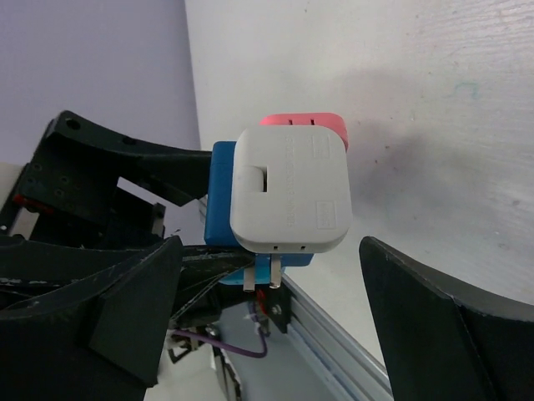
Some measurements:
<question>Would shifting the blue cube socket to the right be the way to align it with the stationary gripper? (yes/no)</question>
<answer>yes</answer>
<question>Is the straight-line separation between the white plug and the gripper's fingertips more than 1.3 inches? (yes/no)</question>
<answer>no</answer>
